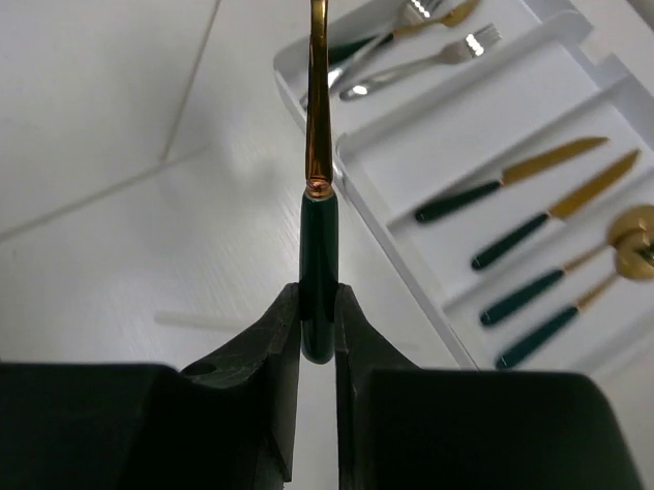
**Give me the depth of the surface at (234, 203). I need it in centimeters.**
~38.2 cm

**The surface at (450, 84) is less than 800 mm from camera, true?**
yes

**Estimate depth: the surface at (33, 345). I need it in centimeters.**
~36.5 cm

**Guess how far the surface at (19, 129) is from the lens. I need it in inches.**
~16.1 in

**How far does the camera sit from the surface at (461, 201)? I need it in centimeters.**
~35.6 cm

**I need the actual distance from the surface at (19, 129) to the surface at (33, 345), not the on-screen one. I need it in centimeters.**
~21.7 cm

